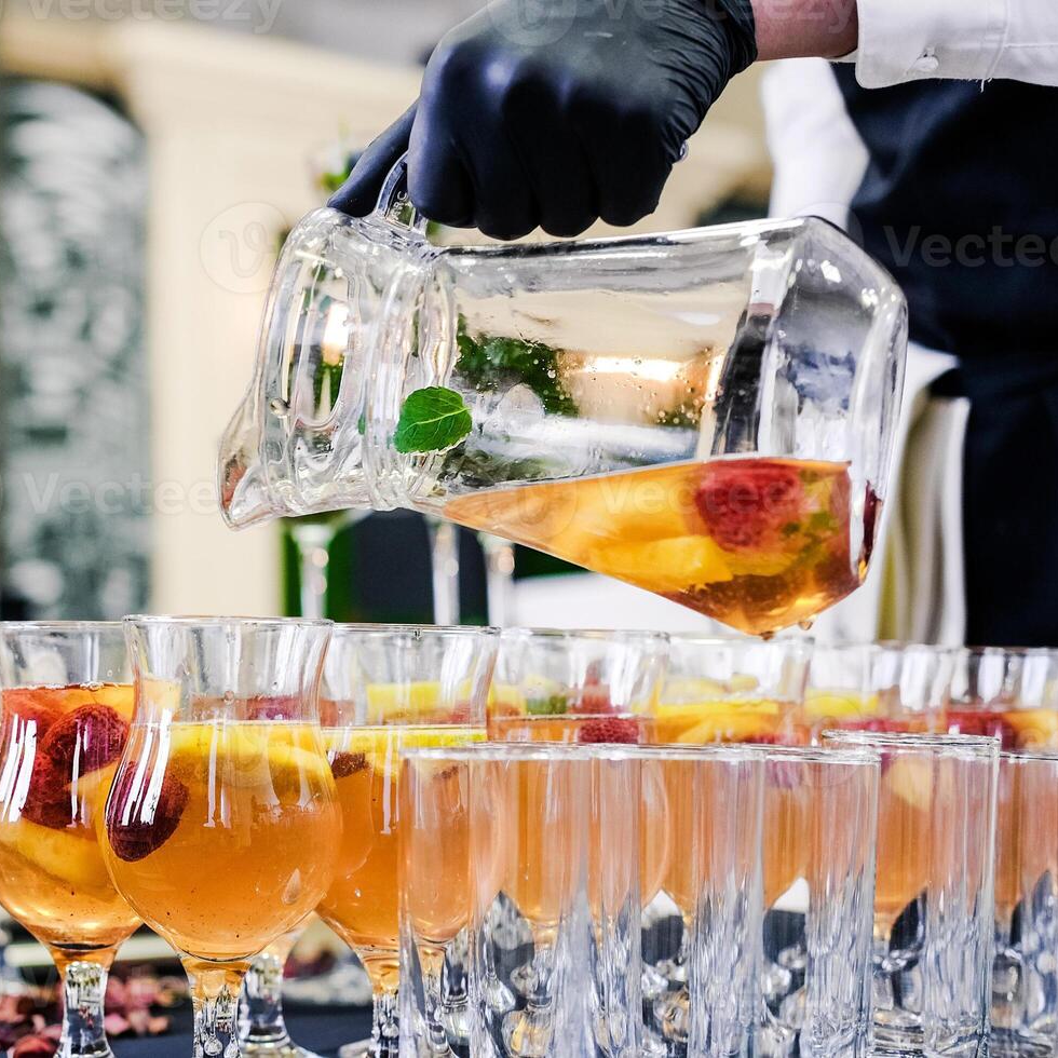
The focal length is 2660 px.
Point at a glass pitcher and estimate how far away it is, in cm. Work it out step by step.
Location: (586, 398)
Edge pixels: (259, 361), (890, 432)
Size in pixels = √((890 - 259)² + (432 - 361)²) = 635 px
Real size ≈ 22.8 cm
Depth = focal length × real size / size in pixels = 2660 × 22.8 / 635 = 95.5 cm
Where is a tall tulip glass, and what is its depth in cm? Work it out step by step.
Location: (371, 761)
Edge pixels: (365, 1052), (412, 628)
Size in pixels = √((412 - 365)² + (1052 - 628)²) = 427 px
Real size ≈ 16.3 cm
Depth = focal length × real size / size in pixels = 2660 × 16.3 / 427 = 101.5 cm
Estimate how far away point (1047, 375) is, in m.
1.45
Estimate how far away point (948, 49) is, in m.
1.10
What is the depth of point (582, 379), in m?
0.95
